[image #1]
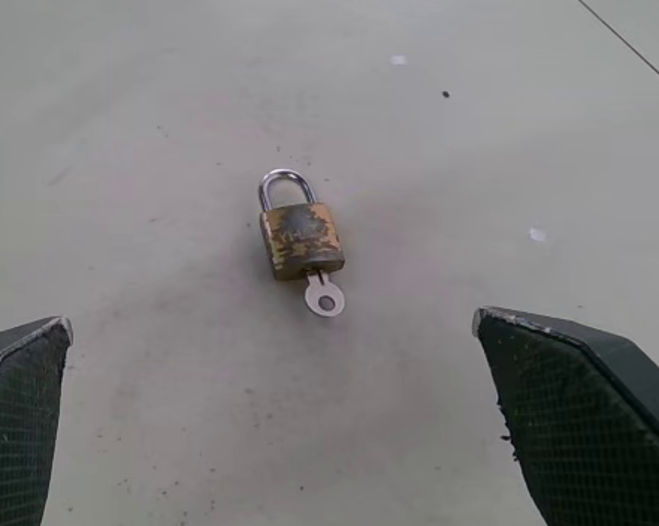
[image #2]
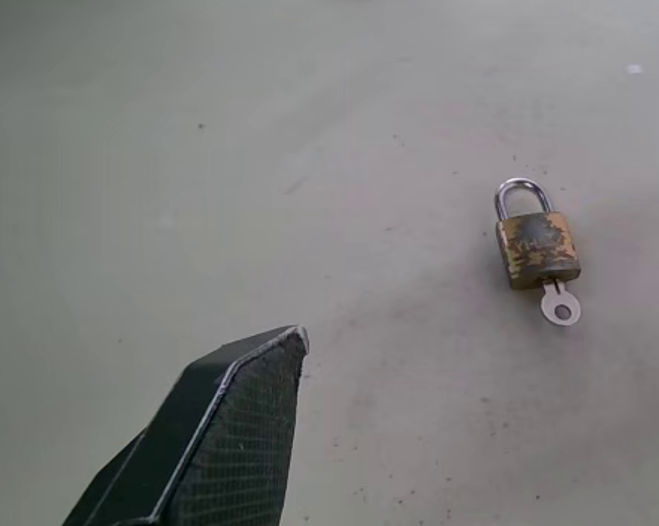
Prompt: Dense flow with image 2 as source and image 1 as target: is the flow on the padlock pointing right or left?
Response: Left.

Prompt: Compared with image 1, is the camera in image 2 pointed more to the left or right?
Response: Left.

